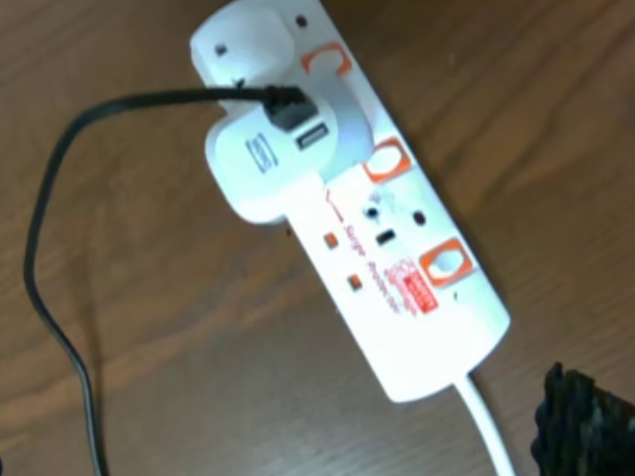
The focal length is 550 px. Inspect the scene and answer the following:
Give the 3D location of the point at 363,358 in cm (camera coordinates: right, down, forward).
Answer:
(2.2, 6.1, 28.1)

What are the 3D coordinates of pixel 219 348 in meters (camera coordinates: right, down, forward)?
(-0.053, 0.059, 0.289)

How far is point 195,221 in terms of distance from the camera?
0.292 metres

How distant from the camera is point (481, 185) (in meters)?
0.278

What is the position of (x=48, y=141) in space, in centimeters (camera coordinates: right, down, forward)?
(-15.6, -5.6, 30.2)

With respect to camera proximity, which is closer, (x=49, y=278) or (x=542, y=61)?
(x=542, y=61)

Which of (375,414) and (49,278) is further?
(49,278)

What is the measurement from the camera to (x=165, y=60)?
0.970 feet

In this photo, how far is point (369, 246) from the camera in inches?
10.07

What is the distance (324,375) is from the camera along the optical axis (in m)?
0.283

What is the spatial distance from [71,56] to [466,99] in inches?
8.55

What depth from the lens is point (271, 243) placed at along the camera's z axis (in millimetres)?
287

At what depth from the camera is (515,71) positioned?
0.277 meters

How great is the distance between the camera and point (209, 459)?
0.288 meters

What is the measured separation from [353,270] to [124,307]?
131 mm

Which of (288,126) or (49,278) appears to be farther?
(49,278)

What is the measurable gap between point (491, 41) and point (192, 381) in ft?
0.755

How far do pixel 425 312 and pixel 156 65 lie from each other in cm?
19.3

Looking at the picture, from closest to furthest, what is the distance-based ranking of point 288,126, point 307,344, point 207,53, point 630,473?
1. point 630,473
2. point 288,126
3. point 207,53
4. point 307,344

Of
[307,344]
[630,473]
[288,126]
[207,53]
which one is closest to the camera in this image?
[630,473]

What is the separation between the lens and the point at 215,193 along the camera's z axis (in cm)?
29.1

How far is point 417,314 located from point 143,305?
14.6 centimetres

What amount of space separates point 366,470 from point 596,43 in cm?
23.3
